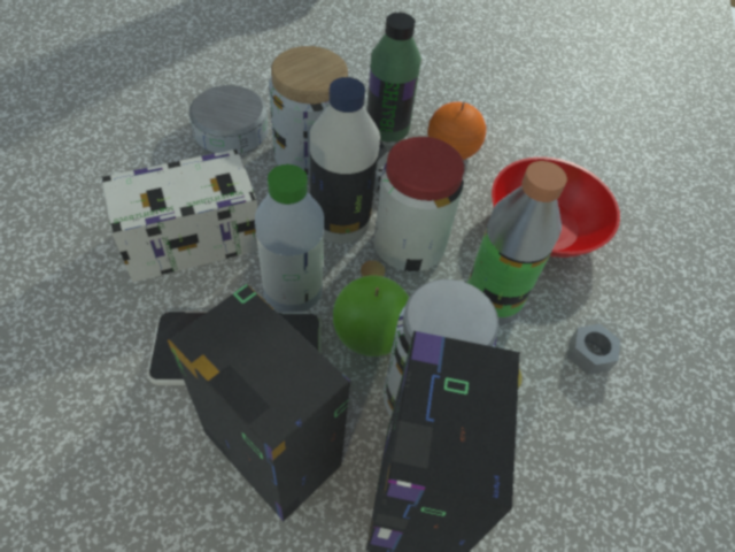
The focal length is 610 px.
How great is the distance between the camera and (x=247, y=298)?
388mm

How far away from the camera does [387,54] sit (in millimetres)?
626

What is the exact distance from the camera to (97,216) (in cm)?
61.5

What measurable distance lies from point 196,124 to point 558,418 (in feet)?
1.539

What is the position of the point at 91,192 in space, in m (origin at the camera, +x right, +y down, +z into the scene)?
(-0.287, -0.087, 0.633)

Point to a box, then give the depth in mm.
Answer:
(182,214), 529 mm

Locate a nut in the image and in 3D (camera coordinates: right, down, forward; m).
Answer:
(598, 339), at (0.213, 0.059, 0.561)

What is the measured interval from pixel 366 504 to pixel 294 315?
0.176 m

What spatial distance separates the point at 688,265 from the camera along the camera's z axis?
2.078 ft

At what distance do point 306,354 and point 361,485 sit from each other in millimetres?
165

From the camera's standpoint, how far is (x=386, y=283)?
20.36 inches

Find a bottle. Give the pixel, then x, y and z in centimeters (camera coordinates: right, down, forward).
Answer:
[345,162], at (-1.9, -9.8, 52.6)

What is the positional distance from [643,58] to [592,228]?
1.174 feet

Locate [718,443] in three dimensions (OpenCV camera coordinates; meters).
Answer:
(0.301, 0.143, 0.521)

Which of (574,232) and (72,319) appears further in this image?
(574,232)

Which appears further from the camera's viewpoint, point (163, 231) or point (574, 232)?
point (574, 232)

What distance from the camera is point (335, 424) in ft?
1.302

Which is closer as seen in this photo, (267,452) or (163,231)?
(267,452)

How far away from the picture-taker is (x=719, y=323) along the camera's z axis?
593mm

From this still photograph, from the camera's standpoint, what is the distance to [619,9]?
0.911 metres
